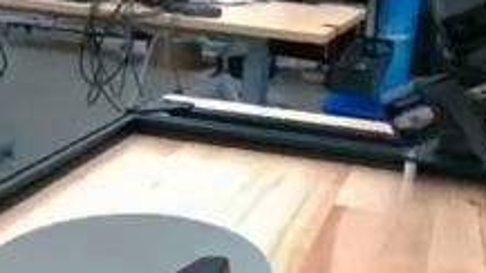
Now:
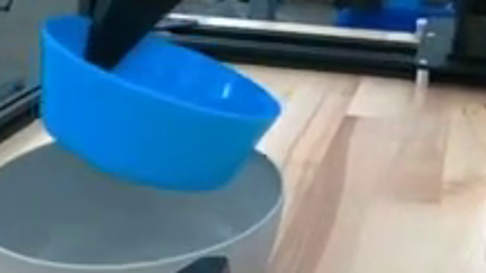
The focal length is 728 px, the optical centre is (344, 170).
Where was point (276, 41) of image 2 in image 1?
[269, 127]
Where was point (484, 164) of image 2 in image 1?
[467, 260]
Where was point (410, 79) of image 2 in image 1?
[398, 171]
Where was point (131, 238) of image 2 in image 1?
out of view
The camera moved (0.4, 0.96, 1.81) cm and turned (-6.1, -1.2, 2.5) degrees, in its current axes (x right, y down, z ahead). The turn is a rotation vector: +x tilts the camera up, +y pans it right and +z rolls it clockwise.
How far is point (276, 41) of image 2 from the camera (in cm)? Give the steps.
Match in image 1: (269, 127)
Lens distortion: small
With the camera's turn undone = (269, 127) rotated by (6.1, 1.2, -2.5) degrees = (280, 52)
Shift in y = 52 - 41 = 11 px
Pixels from centre = 52 - 170 = -118 px
Depth = (focal length * move down - pixels from centre * move ahead) / shift = (728 * 0.96 - (-118) * 1.81) / 11 = (698.88 - (-213.58)) / 11 = 912.46 / 11 = 83.0 cm
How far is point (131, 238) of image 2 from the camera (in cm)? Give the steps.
Match in image 1: out of view, so can't triangulate
Depth by eye: about 42.8 cm
